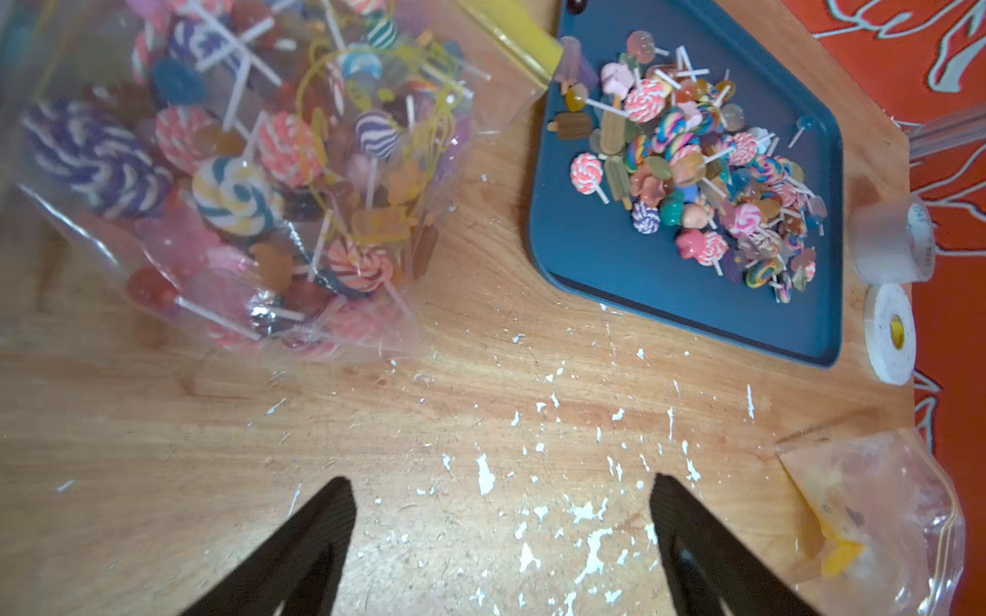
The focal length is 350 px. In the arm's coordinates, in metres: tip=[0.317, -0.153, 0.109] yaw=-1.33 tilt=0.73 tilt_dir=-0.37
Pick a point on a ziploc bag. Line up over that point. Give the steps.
Ziploc bag: pixel (240, 186)
Where the gripper would land: (415, 421)
Gap right in the picture ≈ -0.075 m
Gap up in the picture ≈ 0.093 m
Picture right, in the arm's axes = (cos(yaw), sin(yaw)) = (cos(-1.33), sin(-1.33)) = (0.238, -0.971)
Picture up, in the arm's axes = (-sin(yaw), cos(yaw)) = (0.971, 0.238)
Move = gap right × picture right + gap up × picture up = -0.075 × (0.238, -0.971) + 0.093 × (0.971, 0.238) = (0.072, 0.095) m
Target = tip + move = (0.317, -0.153) + (0.072, 0.095) = (0.389, -0.058) m
Length of the move = √(0.072² + 0.095²) = 0.119 m
Lined up to begin with (within 0.02 m)? 0.119 ≥ 0.02, so no
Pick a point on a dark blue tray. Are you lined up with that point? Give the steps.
Dark blue tray: pixel (614, 255)
Where the gripper would land: (415, 421)
Gap right in the picture ≈ 0.136 m
Gap up in the picture ≈ 0.094 m
Picture right, in the arm's axes = (cos(yaw), sin(yaw)) = (cos(-1.33), sin(-1.33)) = (0.238, -0.971)
Picture up, in the arm's axes = (-sin(yaw), cos(yaw)) = (0.971, 0.238)
Move = gap right × picture right + gap up × picture up = 0.136 × (0.238, -0.971) + 0.094 × (0.971, 0.238) = (0.124, -0.110) m
Target = tip + move = (0.317, -0.153) + (0.124, -0.110) = (0.441, -0.263) m
Length of the move = √(0.124² + (-0.110)²) = 0.166 m
Lined up (within 0.02 m)? 0.166 ≥ 0.02, so no
